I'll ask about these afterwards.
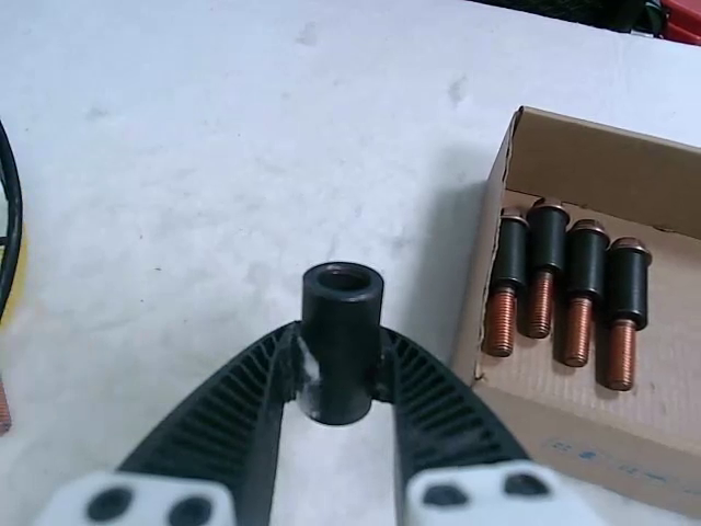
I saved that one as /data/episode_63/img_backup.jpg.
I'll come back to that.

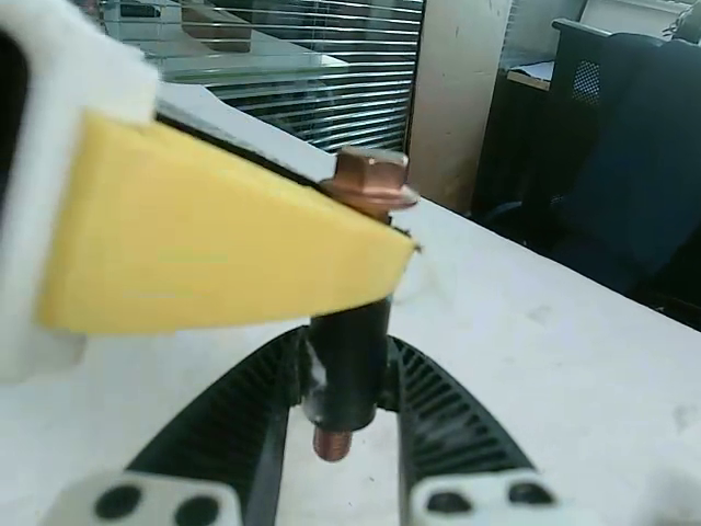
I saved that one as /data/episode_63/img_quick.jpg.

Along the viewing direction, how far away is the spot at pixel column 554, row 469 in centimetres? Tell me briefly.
Approximately 26.3 centimetres.
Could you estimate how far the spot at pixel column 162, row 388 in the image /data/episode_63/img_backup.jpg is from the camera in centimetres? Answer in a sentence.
It's 19.5 centimetres away.
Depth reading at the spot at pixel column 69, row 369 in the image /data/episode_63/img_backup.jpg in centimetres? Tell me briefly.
Estimated at 19.7 centimetres.
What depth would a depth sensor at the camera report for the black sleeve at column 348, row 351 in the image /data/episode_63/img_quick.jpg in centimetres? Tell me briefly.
Looks like 11.5 centimetres.
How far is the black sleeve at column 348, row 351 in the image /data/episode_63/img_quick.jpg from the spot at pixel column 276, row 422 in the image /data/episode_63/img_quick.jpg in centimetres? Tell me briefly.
Somewhere around 2.4 centimetres.
